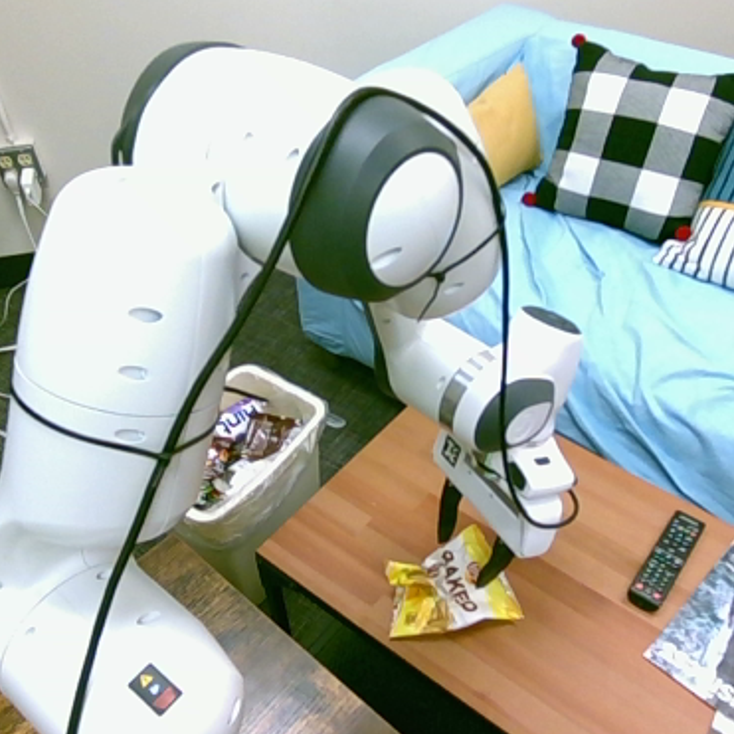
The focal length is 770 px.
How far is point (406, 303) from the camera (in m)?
0.59
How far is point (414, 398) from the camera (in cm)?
78.6
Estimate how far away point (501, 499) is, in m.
0.88
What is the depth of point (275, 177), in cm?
38.4
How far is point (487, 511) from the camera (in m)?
0.90
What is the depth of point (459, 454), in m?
0.94
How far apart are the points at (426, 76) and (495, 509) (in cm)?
52.4
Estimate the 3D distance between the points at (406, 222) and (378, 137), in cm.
4.1
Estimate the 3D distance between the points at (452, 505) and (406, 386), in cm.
24.5
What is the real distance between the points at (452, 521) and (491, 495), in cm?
11.0
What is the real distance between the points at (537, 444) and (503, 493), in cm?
7.4
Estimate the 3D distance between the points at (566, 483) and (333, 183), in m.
0.55
